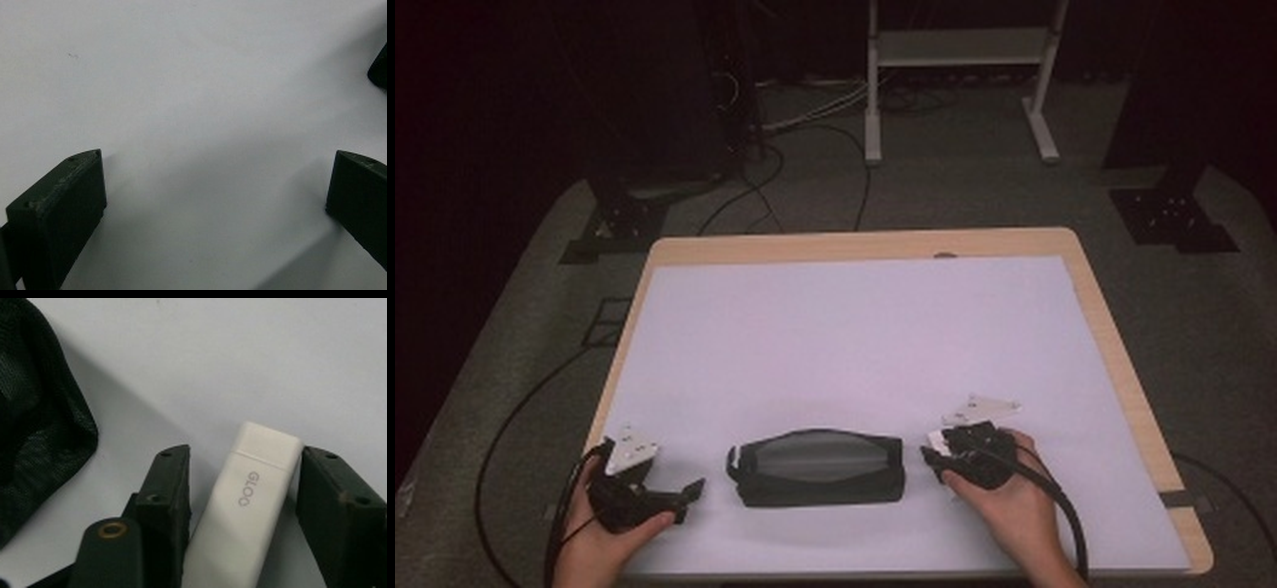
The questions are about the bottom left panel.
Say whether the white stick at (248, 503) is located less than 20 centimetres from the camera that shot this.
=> yep
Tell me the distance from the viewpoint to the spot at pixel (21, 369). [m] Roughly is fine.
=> That's 0.08 metres.
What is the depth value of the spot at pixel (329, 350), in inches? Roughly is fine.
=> That's 5 inches.
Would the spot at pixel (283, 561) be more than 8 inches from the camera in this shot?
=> nope
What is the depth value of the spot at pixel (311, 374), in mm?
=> About 130 millimetres.
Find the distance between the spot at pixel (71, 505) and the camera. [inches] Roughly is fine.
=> It's 5 inches away.
